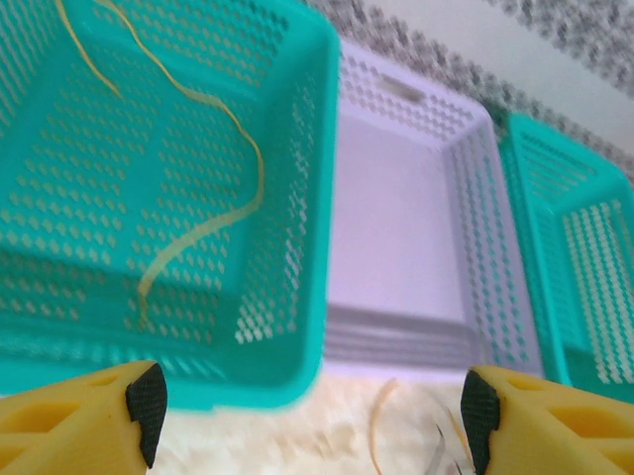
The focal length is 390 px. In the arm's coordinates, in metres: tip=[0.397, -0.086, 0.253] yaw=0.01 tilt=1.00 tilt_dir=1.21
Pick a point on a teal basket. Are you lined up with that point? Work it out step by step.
Teal basket: pixel (109, 175)
Going straight down, the gripper lands at: (184, 404)
Gap right in the picture ≈ -0.066 m
Gap up in the picture ≈ 0.178 m
Picture right, in the arm's axes = (cos(yaw), sin(yaw)) = (cos(0.01), sin(0.01)) = (1.000, 0.010)
Picture up, in the arm's axes = (-sin(yaw), cos(yaw)) = (-0.010, 1.000)
Move = gap right × picture right + gap up × picture up = -0.066 × (1.000, 0.010) + 0.178 × (-0.010, 1.000) = (-0.068, 0.177) m
New position = tip + move = (0.397, -0.086) + (-0.068, 0.177) = (0.329, 0.091) m
Distance to move = √((-0.068)² + 0.177²) = 0.190 m
Lined up (within 0.02 m)? 0.190 ≥ 0.02, so no
